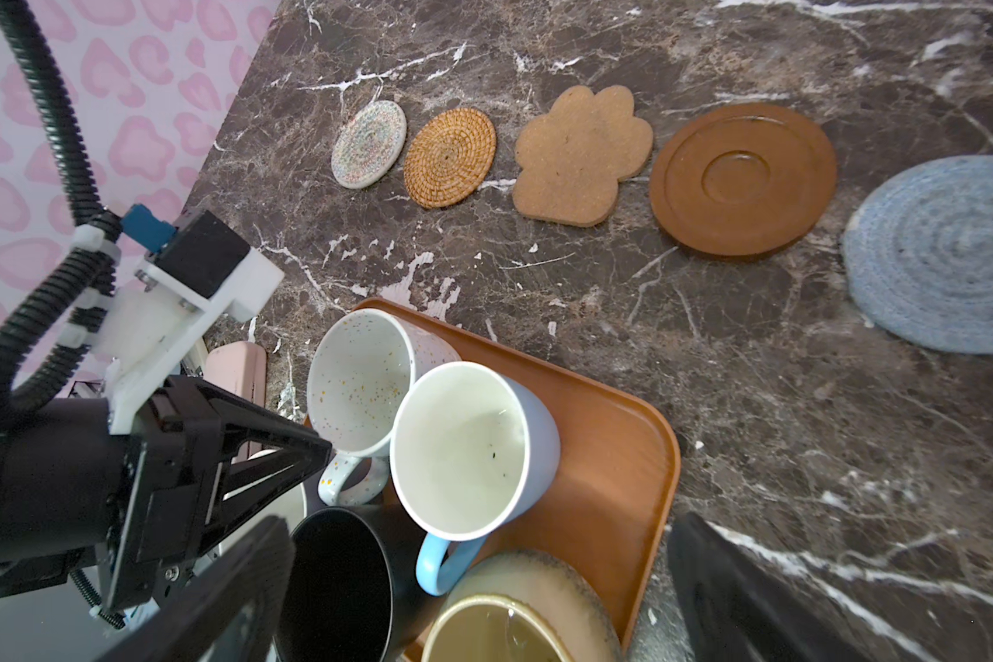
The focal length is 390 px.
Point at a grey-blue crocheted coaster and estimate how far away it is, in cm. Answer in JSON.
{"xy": [941, 242], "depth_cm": 21.9}
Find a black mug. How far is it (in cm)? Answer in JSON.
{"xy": [357, 609], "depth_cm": 25.6}
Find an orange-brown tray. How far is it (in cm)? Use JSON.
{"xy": [594, 522], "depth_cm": 25.9}
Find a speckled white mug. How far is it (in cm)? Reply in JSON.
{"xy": [372, 356], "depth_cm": 29.3}
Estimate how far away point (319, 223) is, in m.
0.47
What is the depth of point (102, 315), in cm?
15.5
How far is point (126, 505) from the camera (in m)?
0.16
